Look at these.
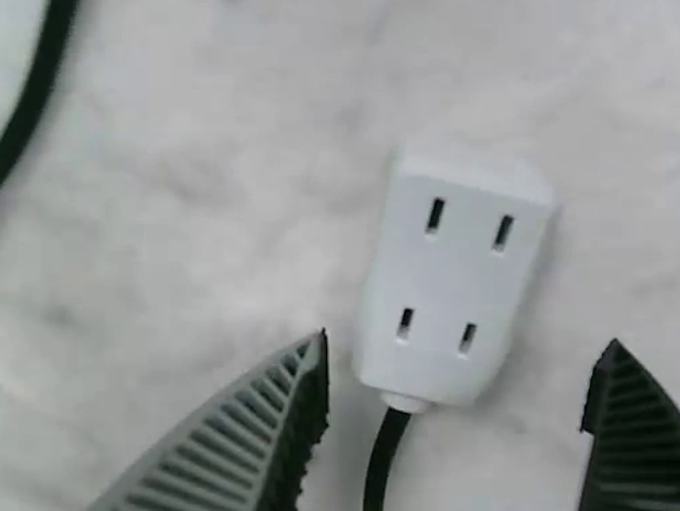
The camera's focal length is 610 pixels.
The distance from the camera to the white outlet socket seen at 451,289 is 12.1 cm.
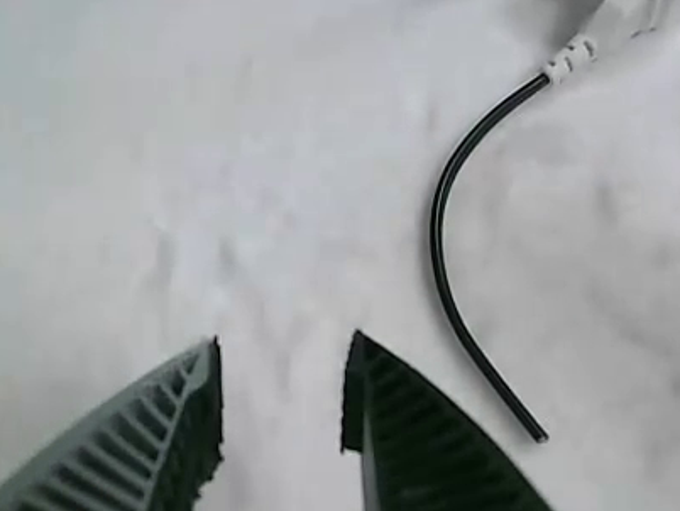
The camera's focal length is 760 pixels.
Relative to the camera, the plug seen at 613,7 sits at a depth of 23.0 cm.
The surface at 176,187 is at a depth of 24.9 cm.
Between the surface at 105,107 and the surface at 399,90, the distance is 10.8 cm.
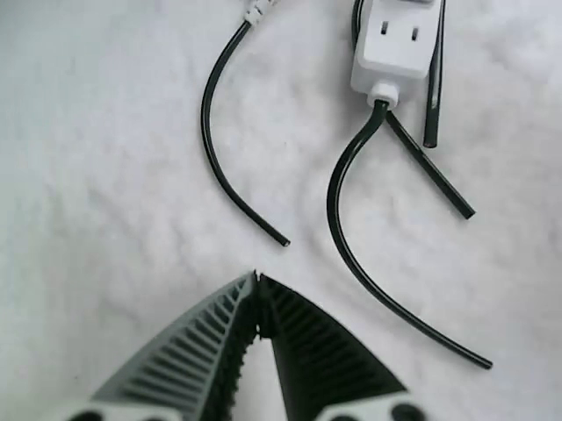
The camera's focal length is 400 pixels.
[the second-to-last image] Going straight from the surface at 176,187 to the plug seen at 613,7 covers 14.4 cm.
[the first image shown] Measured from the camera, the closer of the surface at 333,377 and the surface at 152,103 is the surface at 152,103.
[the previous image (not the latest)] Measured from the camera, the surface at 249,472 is 19.8 cm away.
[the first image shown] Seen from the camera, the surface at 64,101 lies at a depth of 12.8 cm.
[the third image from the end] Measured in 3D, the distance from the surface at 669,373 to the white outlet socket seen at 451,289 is 5.8 cm.
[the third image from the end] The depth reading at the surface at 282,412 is 10.2 cm.
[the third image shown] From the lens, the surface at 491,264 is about 15.1 cm away.
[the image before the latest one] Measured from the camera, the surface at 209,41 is 28.2 cm away.
